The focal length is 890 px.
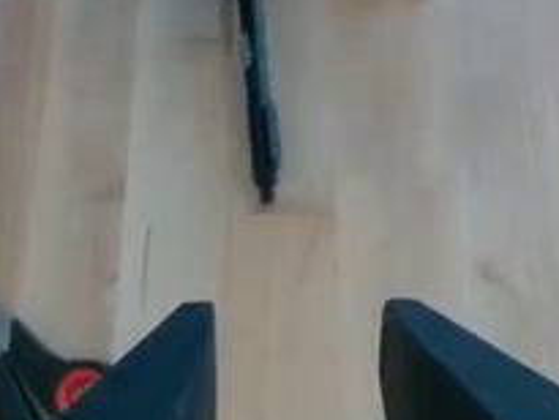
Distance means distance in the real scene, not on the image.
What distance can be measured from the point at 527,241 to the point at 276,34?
144mm

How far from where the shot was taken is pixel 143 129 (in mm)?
386

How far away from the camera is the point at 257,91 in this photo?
1.236 feet

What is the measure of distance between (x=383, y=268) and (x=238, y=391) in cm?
7.0

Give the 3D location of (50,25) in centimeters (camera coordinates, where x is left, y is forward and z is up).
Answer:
(11.2, 42.7, 9.0)

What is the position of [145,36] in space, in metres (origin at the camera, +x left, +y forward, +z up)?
(0.063, 0.411, 0.081)

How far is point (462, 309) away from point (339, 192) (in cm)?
6.7

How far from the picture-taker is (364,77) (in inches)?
14.72

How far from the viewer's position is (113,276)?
1.171ft

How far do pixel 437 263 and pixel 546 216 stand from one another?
0.043 metres

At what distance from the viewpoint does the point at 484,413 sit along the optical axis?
0.256 ft

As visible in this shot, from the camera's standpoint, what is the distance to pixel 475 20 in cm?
37.4

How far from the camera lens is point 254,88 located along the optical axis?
37.8 centimetres

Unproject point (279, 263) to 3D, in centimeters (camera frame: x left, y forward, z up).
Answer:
(0.1, 34.4, -2.0)

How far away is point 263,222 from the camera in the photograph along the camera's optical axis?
0.353 m

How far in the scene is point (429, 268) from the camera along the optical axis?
33.0 cm
